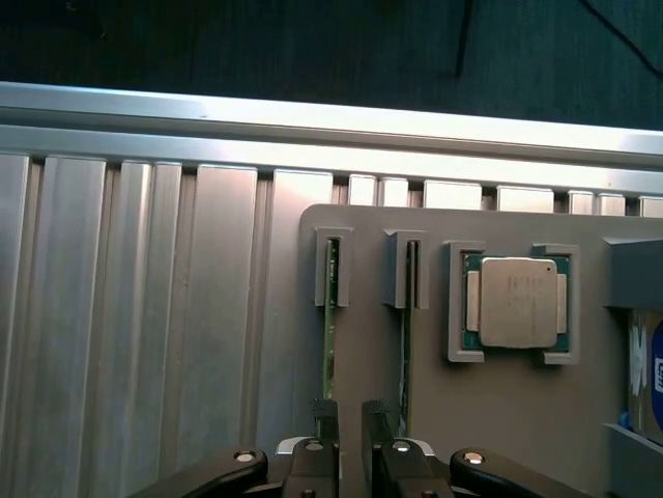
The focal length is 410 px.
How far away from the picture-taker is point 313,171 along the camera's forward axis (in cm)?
21.7

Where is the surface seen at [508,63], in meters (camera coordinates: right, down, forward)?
(0.486, -0.520, 1.106)

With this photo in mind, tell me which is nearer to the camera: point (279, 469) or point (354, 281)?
point (279, 469)

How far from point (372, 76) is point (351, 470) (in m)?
1.069

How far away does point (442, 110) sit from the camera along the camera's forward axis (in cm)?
108.7

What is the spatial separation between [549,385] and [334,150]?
0.165 meters

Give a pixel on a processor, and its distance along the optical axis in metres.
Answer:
[516,303], 0.194 metres

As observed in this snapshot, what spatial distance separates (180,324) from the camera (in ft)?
0.690

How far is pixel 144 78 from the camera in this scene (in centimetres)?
104.1

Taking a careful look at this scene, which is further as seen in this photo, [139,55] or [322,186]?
[139,55]

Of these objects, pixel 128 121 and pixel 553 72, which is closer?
pixel 128 121

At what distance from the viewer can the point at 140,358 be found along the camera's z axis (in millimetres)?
208

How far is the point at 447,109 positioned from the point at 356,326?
102.2cm

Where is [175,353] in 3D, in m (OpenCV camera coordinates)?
(-0.080, 0.051, 0.209)

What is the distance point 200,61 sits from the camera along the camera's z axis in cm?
105.3

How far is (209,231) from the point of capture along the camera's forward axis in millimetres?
213

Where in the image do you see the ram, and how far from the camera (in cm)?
(330,323), 19.0 cm

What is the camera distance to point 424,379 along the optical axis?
0.670ft

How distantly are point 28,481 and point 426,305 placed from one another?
0.216 m
